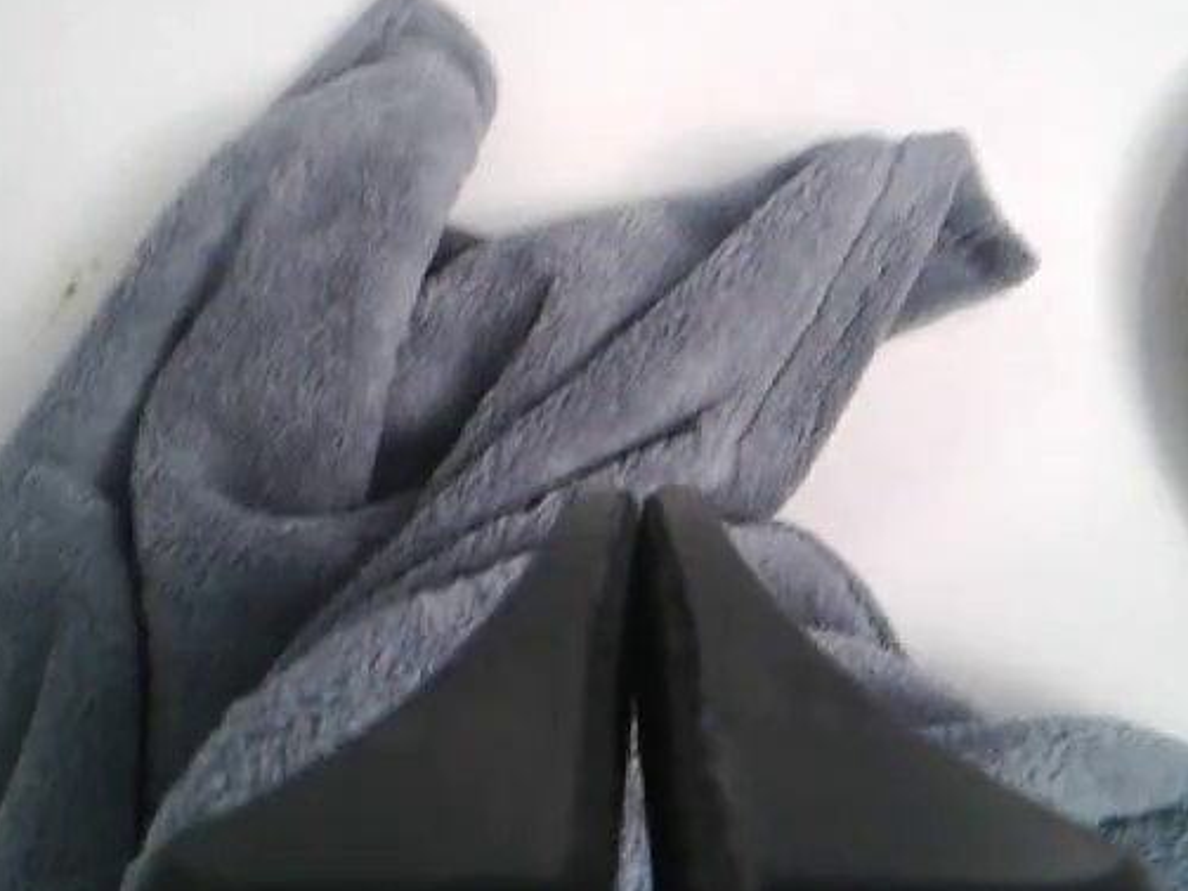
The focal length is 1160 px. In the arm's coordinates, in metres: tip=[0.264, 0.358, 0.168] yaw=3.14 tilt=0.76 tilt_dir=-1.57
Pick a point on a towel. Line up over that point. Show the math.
Towel: pixel (312, 436)
Going straight down, the gripper lands at: (611, 732)
Offset right in the image ~ -0.076 m
Offset up in the image ~ 0.067 m
Image right, in the arm's axes = (cos(yaw), sin(yaw)) = (cos(3.14), sin(3.14)) = (-1.000, 0.002)
Image up, in the arm's axes = (-sin(yaw), cos(yaw)) = (-0.002, -1.000)
Move = offset right * image right + offset up * image up = -0.076 * (-1.000, 0.002) + 0.067 * (-0.002, -1.000) = (0.076, -0.067) m
Goal = tip + move = (0.264, 0.358) + (0.076, -0.067) = (0.340, 0.291) m
Distance to move = sqrt(0.076**2 + (-0.067)**2) = 0.101 m
Already lined up (within 0.02 m)? 0.101 >= 0.02, so no
